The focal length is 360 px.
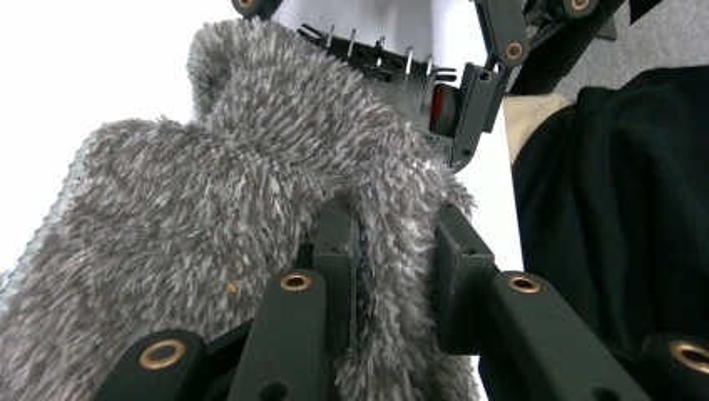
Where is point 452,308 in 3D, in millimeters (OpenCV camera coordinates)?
(20, 22, 75)

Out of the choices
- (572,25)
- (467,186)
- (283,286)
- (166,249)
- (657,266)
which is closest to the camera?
(283,286)

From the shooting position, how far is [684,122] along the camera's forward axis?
0.252 metres

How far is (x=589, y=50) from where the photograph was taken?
3.781 feet

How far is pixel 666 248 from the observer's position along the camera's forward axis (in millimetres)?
211

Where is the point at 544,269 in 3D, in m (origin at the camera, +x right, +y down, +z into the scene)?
(0.122, 0.045, 0.233)

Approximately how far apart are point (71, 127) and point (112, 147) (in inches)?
3.46

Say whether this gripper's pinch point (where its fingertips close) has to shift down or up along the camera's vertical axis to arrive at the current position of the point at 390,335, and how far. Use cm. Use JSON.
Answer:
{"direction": "down", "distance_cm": 2.1}

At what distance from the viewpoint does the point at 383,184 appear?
0.087 m

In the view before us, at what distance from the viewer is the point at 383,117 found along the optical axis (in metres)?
0.093

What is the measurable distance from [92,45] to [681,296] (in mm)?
327

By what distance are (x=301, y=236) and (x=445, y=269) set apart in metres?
0.036

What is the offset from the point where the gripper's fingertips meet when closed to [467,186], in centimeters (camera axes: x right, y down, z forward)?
(4.2, -1.4, 5.3)

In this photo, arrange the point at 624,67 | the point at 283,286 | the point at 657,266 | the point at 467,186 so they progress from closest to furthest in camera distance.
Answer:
the point at 283,286, the point at 467,186, the point at 657,266, the point at 624,67

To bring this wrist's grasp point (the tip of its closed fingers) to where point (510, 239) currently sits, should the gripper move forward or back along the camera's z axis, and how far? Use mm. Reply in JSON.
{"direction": "forward", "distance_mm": 47}

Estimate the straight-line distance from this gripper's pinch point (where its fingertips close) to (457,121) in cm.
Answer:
5.1

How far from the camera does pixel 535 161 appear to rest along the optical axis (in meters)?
0.289

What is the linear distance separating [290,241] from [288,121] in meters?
0.032

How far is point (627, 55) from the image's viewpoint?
1.167m

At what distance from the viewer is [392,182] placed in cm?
8.6

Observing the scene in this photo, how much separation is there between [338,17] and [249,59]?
0.115 meters

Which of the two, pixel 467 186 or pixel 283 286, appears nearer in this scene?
pixel 283 286

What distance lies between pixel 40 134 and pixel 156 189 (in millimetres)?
102

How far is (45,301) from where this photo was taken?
8.0cm

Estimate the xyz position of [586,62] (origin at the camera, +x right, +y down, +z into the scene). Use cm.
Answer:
(72.8, -43.5, 113.3)

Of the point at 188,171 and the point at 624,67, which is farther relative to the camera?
the point at 624,67
